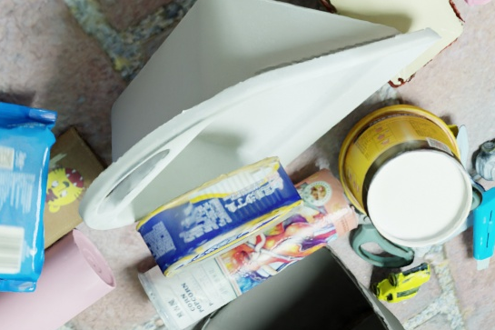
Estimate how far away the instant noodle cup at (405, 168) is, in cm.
78.0
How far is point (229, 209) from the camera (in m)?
0.67
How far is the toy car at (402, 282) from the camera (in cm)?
98.2
